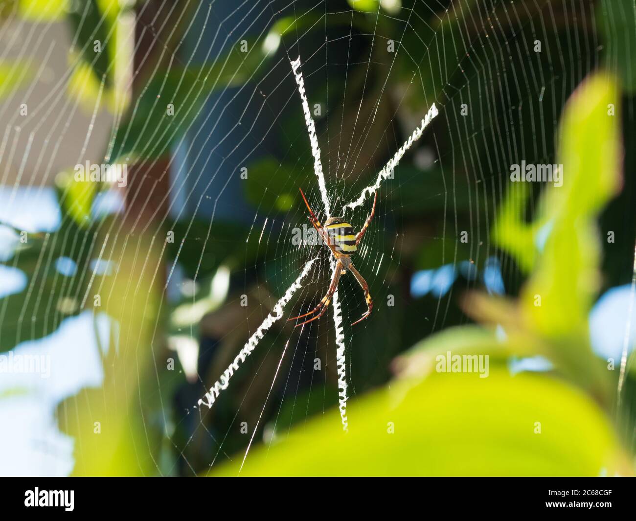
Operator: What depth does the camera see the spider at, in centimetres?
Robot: 20.4 centimetres
